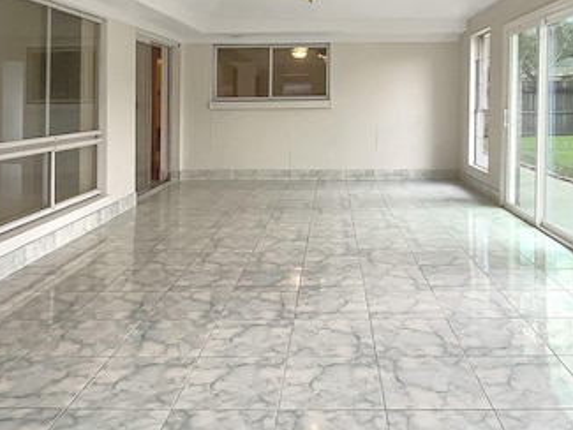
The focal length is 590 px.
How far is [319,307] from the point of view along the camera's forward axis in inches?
144

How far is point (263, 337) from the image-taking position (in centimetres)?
322

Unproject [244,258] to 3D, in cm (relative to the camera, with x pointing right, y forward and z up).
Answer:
(-33, 488, -34)

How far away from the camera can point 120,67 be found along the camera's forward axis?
21.5 feet

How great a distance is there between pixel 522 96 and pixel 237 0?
392cm

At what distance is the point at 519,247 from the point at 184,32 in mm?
5518

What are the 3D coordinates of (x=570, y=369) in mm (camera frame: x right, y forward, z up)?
(1324, 2737, -712)

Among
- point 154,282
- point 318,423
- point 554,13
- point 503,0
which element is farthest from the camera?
point 503,0

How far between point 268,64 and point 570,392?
7.75 metres

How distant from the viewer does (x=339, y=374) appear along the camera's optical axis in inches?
109

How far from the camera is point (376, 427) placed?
7.58 feet

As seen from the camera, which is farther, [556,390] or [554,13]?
[554,13]

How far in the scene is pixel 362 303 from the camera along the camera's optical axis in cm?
371

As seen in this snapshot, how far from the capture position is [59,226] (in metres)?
5.34

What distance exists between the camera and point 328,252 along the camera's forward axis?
500 cm

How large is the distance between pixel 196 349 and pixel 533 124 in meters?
4.55

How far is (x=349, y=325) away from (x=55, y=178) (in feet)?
11.1

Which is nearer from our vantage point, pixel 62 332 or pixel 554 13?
pixel 62 332

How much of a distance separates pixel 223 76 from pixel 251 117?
31.4 inches

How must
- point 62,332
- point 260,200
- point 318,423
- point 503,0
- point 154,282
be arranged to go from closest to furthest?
1. point 318,423
2. point 62,332
3. point 154,282
4. point 503,0
5. point 260,200

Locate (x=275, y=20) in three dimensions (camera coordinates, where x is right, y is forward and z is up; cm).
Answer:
(-14, 839, 283)

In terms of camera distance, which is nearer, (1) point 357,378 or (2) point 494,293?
(1) point 357,378

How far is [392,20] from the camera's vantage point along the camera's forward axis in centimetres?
848
